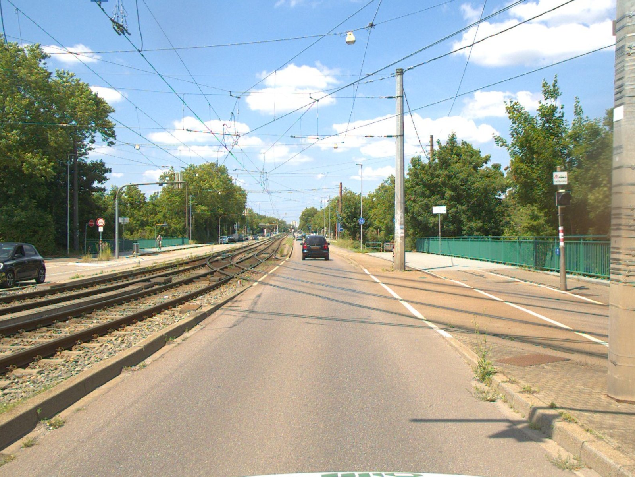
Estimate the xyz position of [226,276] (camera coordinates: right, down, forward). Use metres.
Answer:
(-3.87, 1.56, 27.45)

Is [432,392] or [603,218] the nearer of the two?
[432,392]

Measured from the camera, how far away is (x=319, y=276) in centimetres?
2449

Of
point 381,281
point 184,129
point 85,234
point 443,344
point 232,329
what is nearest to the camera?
point 443,344

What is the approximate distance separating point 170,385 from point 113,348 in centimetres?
223

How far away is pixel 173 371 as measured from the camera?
729cm

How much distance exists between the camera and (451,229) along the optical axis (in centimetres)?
5233

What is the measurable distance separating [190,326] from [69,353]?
231 cm

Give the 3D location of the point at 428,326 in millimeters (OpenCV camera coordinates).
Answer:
(1925, 1458, 11118)

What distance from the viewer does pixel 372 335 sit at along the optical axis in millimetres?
10114

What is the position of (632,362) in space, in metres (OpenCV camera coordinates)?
(2.85, 1.07, 5.73)

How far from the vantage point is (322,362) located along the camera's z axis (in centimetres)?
788

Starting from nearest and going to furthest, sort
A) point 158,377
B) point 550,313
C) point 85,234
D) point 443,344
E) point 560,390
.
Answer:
point 560,390, point 158,377, point 443,344, point 550,313, point 85,234

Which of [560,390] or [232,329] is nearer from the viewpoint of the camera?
[560,390]

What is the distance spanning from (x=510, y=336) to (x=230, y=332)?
4462mm

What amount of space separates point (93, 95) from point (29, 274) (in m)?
40.8

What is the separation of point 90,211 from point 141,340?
61.3 meters

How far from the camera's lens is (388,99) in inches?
1118

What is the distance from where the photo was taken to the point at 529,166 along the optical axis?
80.2 feet

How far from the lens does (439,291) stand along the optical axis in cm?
1777

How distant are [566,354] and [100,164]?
2483 inches

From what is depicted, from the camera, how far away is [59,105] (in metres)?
57.3

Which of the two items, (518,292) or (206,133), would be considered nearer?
(518,292)
